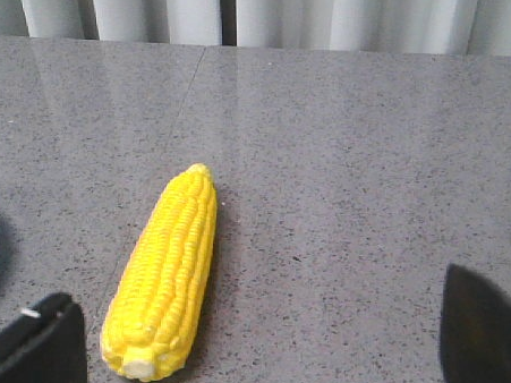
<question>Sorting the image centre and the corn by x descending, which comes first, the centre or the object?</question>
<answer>The centre</answer>
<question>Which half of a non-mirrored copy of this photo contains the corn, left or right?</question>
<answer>Left</answer>
